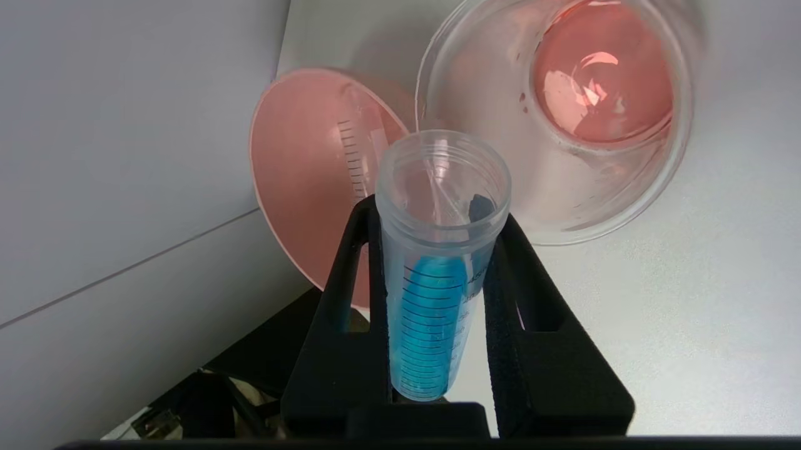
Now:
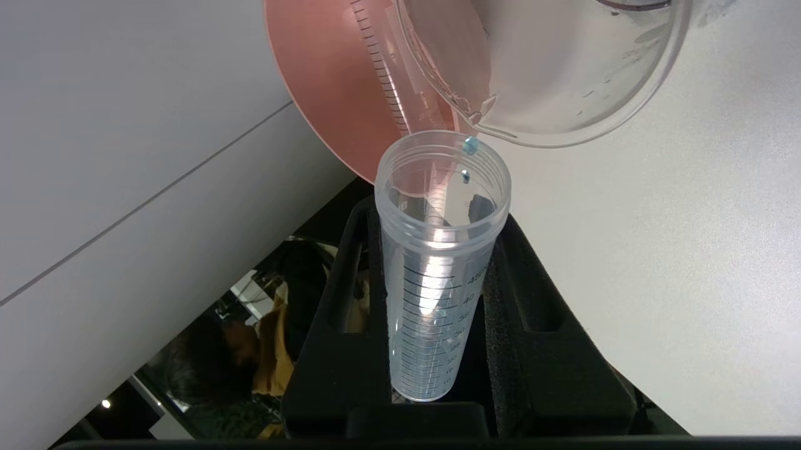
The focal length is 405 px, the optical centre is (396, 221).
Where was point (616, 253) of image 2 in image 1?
hidden
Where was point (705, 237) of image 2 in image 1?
[662, 365]
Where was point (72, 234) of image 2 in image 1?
out of view
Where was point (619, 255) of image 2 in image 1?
hidden
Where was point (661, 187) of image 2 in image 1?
[618, 312]
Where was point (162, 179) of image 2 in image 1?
[78, 280]
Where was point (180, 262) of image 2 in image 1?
[62, 391]
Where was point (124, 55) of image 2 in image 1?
[86, 140]
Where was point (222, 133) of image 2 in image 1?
[164, 238]
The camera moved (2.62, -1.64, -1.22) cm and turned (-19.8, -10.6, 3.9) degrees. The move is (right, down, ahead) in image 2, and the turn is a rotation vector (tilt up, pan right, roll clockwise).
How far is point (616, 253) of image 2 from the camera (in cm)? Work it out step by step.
Same point in image 1: hidden, so can't triangulate
Depth ≈ 28.6 cm
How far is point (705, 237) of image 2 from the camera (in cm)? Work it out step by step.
Same point in image 1: (662, 365)
Lens distortion: small
Corrected for the turn = (662, 365) rotated by (19.8, 10.6, -3.9) degrees = (771, 207)
Disparity in x = 771 − 705 = 66 px
Pixels from centre = 771 − 396 = 375 px
Depth = (focal length × move right − pixels from centre × move ahead) / disparity = (405 × 2.62 − 375 × (-1.22)) / 66 = (1061.1 − (-457.5)) / 66 = 1518.6 / 66 = 23.0 cm
